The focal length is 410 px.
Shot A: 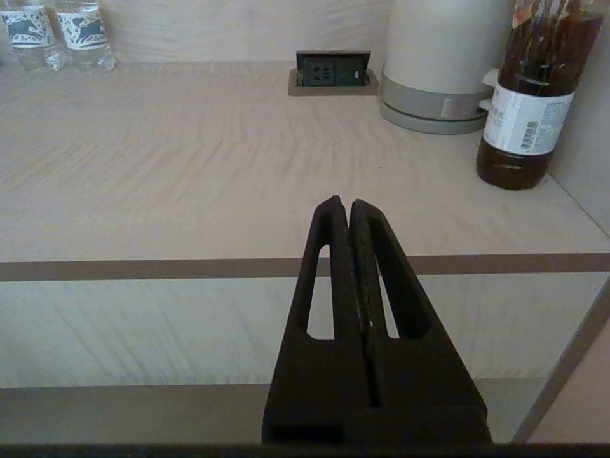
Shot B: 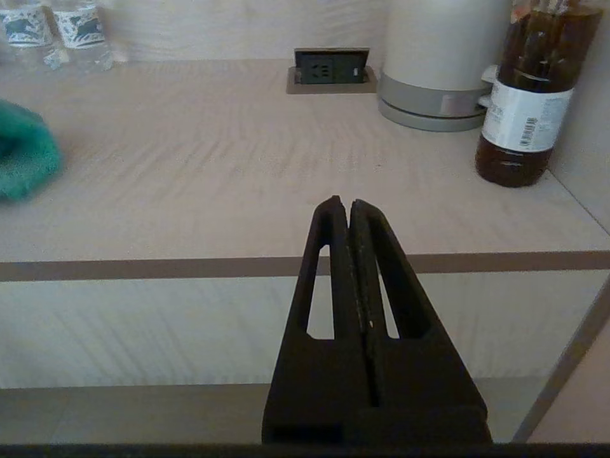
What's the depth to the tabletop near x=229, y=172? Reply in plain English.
In camera coordinates, the tabletop near x=229, y=172 has a depth of 16.2 inches.

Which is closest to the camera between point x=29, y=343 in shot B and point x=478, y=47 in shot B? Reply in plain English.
In the depth comparison of point x=29, y=343 in shot B and point x=478, y=47 in shot B, the closer one is point x=29, y=343 in shot B.

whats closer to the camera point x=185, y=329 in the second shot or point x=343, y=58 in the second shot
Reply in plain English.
The nearer to the camera, of point x=185, y=329 in the second shot and point x=343, y=58 in the second shot, is point x=185, y=329 in the second shot.

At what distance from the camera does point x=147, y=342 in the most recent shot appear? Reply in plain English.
Point x=147, y=342 in the most recent shot appears at a camera distance of 13.9 inches.

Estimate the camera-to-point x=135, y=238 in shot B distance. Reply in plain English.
The camera is separated from point x=135, y=238 in shot B by 13.0 inches.

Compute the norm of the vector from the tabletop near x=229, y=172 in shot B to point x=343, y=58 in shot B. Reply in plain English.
The actual distance between the tabletop near x=229, y=172 in shot B and point x=343, y=58 in shot B is close to 11.9 inches.

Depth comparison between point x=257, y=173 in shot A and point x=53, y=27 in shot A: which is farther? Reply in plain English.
Between point x=257, y=173 in shot A and point x=53, y=27 in shot A, the one lying at greater depth is point x=53, y=27 in shot A.

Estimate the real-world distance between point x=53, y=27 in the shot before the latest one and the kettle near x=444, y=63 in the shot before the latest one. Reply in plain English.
The 3D distance between point x=53, y=27 in the shot before the latest one and the kettle near x=444, y=63 in the shot before the latest one comes to 24.0 inches.

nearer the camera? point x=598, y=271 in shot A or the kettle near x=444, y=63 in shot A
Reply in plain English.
Of the two, point x=598, y=271 in shot A and the kettle near x=444, y=63 in shot A, the one nearest the camera is point x=598, y=271 in shot A.

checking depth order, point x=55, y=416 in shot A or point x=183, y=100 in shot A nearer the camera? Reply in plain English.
Of point x=55, y=416 in shot A and point x=183, y=100 in shot A, the one in front from the camera's view is point x=183, y=100 in shot A.

